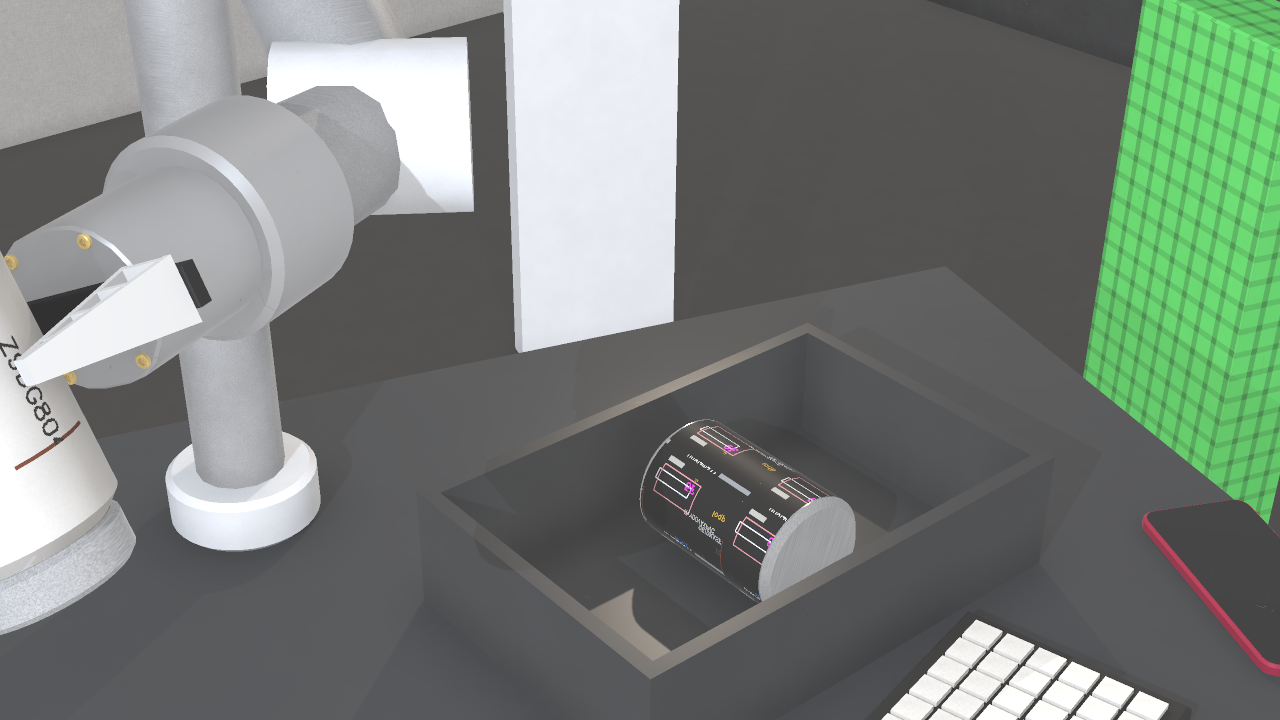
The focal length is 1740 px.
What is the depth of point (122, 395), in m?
2.876
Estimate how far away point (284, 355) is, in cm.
299.1
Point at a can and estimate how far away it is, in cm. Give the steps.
Pixel: (743, 510)
Edges: (709, 568), (781, 461)
Size in the image = sqrt((781 - 709)^2 + (568 - 461)^2) = 129 px
Physical size ≈ 7.2 cm
Depth = focal length * physical size / size in the image = 1740 * 7.2 / 129 = 97.1 cm
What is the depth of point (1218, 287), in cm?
226.1
